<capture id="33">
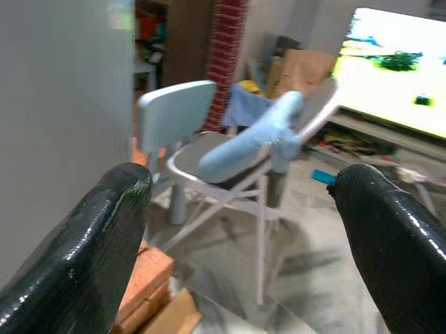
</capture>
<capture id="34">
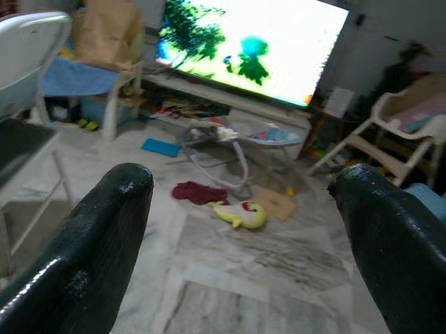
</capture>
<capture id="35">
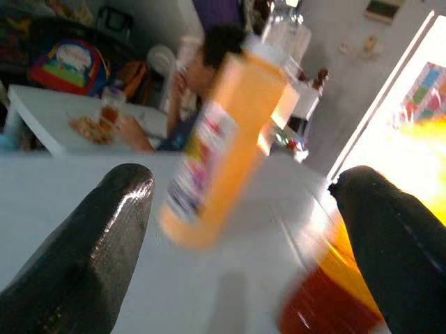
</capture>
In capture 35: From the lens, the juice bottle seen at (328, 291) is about 170 mm away.
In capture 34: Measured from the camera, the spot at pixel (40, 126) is 879 mm away.
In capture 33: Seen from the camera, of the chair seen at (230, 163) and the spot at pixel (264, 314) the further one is the spot at pixel (264, 314).
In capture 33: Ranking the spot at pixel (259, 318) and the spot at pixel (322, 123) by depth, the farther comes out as the spot at pixel (259, 318).
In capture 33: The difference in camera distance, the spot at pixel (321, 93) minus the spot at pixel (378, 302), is 693 mm.
